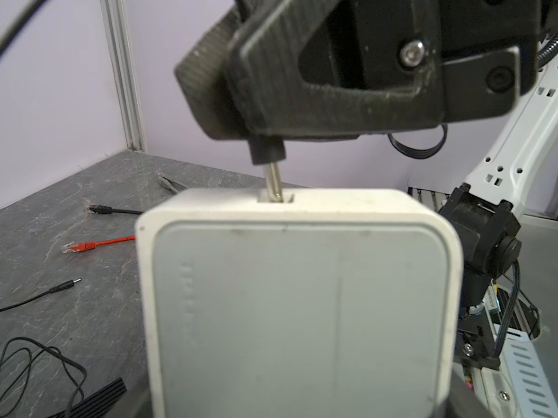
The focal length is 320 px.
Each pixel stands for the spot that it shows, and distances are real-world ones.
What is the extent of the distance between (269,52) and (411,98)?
0.053 meters

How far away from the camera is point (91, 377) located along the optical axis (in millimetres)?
340

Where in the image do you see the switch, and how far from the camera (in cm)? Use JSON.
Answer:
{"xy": [298, 331], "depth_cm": 7.1}

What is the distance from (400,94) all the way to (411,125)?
10 mm

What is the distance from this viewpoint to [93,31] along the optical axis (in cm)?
71.8

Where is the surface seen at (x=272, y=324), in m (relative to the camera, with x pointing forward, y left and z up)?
(0.071, 0.001, -0.023)

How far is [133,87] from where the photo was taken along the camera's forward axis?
81.5cm

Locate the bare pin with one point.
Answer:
[274, 181]

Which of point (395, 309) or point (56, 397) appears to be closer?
point (395, 309)

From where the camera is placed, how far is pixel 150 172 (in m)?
0.726

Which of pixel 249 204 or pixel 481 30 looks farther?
pixel 481 30

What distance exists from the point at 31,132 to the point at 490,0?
77.7cm

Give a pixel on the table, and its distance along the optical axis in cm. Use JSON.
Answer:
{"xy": [37, 228], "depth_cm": 54.0}

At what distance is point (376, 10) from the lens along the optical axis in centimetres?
9.2

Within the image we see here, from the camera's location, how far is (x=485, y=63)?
0.096 metres

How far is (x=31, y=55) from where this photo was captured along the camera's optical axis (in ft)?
2.002

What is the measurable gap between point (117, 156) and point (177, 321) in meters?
0.821

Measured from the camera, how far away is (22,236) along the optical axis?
20.58 inches

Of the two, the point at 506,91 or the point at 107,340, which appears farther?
the point at 107,340

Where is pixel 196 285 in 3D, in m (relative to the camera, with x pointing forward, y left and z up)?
(0.070, 0.017, -0.015)
